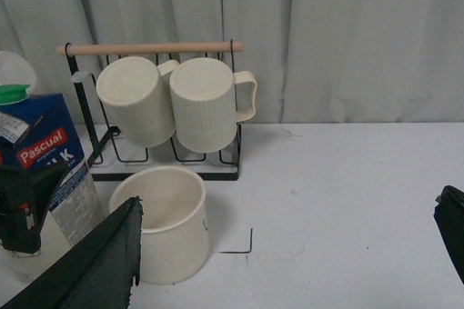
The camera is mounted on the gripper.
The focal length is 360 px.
Query: How far in front of the end effector tip, along its axis, is the milk seen at (21, 160)?
(1) 153 mm (2) 281 mm (3) 84 mm (4) 514 mm
Result: (1)
Query: Which way is the milk seen at (21, 160) from the gripper, left or right?
(1) right (2) left
Result: (2)
